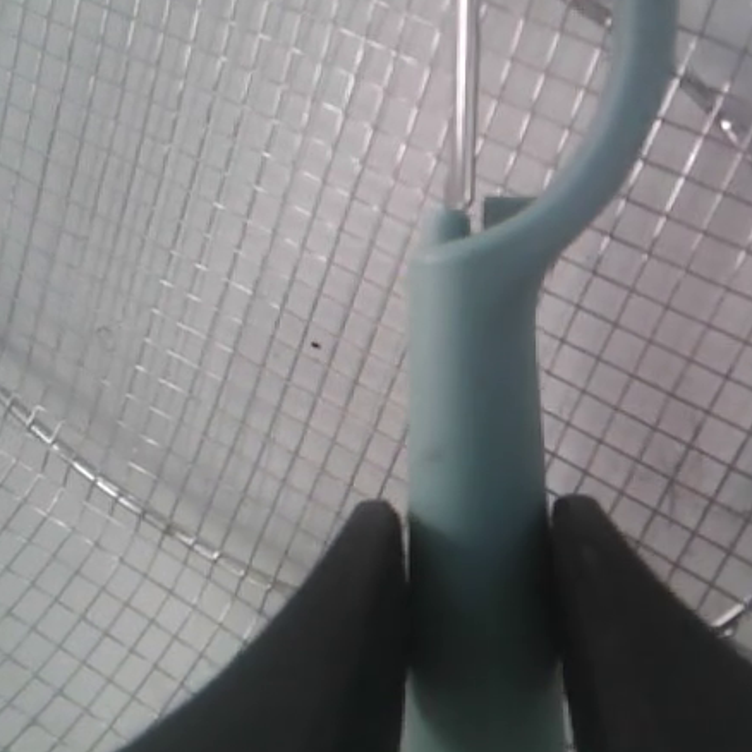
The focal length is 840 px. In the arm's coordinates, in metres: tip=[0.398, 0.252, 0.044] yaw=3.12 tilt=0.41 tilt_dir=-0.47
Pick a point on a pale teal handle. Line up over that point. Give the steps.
Pale teal handle: pixel (486, 732)
Where the gripper would land: (456, 577)
Offset right in the picture ≈ 0.012 m
Offset up in the picture ≈ -0.008 m
Picture right, in the arm's axes = (cos(yaw), sin(yaw)) = (cos(3.12), sin(3.12)) = (-1.000, 0.022)
Picture up, in the arm's axes = (-sin(yaw), cos(yaw)) = (-0.022, -1.000)
Move = offset right × picture right + offset up × picture up = 0.012 × (-1.000, 0.022) + (-0.008) × (-0.022, -1.000) = (-0.012, 0.008) m
Goal = tip + move = (0.398, 0.252) + (-0.012, 0.008) = (0.386, 0.260) m
Distance to move = √((-0.012)² + 0.008²) = 0.014 m
Lined up before moving (within 0.02 m)? 0.014 < 0.02, so yes
